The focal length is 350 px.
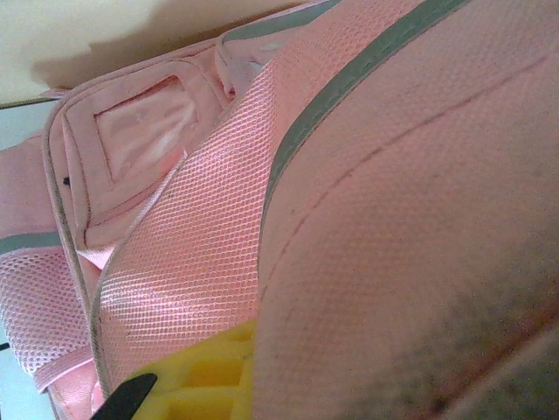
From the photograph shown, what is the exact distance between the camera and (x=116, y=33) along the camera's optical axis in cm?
27.6

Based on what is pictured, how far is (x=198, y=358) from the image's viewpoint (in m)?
0.069

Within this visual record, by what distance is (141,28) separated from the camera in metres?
0.281

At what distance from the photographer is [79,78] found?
0.298 meters

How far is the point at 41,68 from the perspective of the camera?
27.9 cm

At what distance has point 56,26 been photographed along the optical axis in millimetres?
255

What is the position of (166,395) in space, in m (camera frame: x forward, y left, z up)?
(0.057, 0.018, -0.030)

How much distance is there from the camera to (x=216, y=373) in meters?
0.066

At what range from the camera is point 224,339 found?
74 mm

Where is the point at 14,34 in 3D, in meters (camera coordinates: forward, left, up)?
(0.249, 0.191, 0.129)

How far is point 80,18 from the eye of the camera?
0.256 meters

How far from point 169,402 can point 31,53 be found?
312 millimetres

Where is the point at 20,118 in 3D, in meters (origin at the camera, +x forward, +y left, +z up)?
(0.293, 0.220, 0.080)
